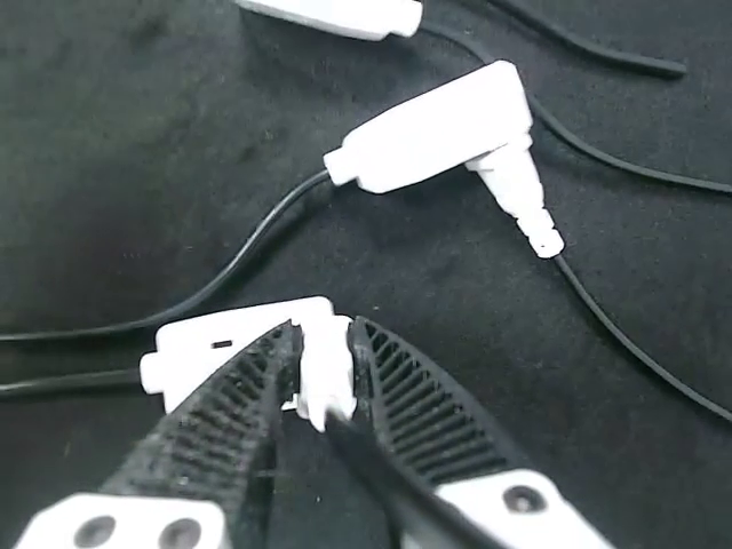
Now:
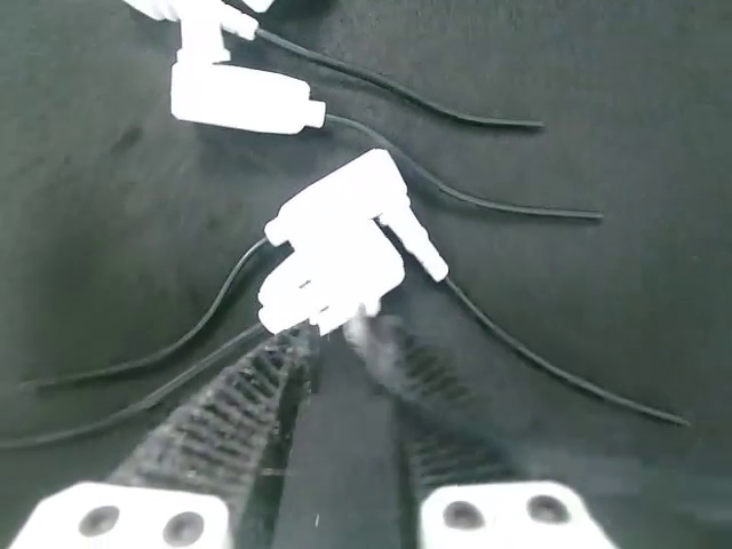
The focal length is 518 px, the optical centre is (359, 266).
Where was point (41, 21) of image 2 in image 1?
out of view
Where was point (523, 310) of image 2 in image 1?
[651, 307]
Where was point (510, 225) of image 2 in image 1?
[641, 195]
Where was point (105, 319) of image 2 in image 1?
[91, 267]
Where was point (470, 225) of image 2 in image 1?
[589, 190]
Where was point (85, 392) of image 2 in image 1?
[50, 365]
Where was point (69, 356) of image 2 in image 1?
[34, 312]
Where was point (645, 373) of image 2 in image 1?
out of view
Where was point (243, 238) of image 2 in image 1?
[289, 177]
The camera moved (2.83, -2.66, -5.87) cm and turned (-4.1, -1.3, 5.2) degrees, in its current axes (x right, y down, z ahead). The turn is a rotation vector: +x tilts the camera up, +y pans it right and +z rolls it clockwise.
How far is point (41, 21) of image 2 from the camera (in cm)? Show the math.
Same point in image 1: out of view, so can't triangulate
Depth ~ 22.2 cm
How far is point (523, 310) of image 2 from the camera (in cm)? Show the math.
Same point in image 1: (651, 307)
Lens distortion: small
Without the rotation = (651, 307) rotated by (4.1, 1.3, -5.2) degrees = (667, 243)
Shift in x = 667 - 523 = 144 px
Pixels from centre = 667 - 359 = 308 px
Depth = (focal length * move right - pixels from centre * move ahead) / shift = (518 * 2.83 - 308 * (-5.87)) / 144 = (1465.94 - (-1807.96)) / 144 = 3273.9 / 144 = 22.7 cm
